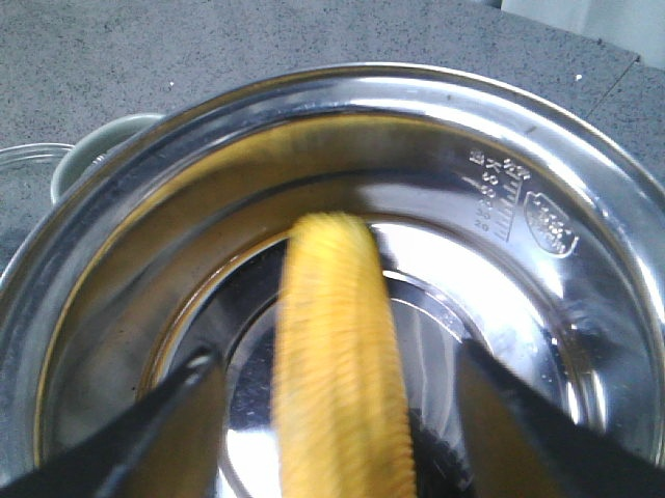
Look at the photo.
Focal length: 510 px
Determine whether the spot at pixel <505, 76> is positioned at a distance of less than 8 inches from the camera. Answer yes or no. No.
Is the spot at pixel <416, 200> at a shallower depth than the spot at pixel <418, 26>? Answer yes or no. Yes.
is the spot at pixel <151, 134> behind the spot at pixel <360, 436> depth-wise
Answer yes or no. Yes.
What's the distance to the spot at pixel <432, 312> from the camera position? I'd estimate 9.8 inches.
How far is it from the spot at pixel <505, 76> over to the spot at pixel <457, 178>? Estimated: 9.1 inches.
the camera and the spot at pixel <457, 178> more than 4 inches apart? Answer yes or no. Yes.
